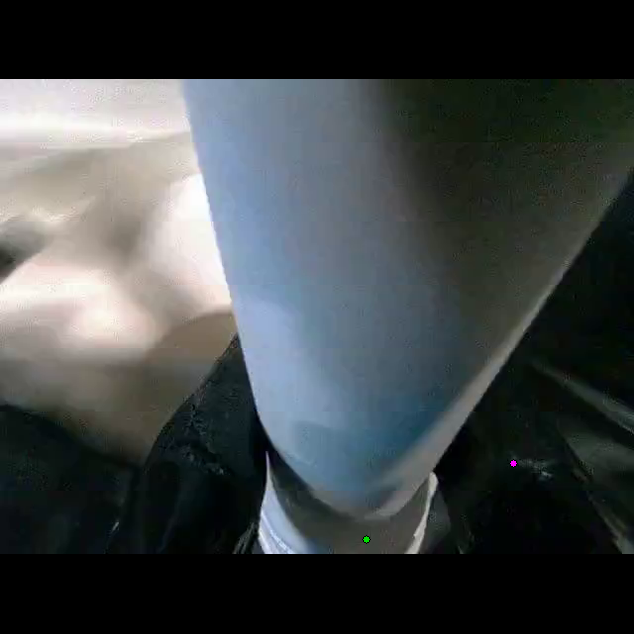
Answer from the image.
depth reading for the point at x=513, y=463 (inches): 2.7
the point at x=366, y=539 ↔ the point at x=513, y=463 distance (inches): 1.7
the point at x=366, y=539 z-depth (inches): 3.7
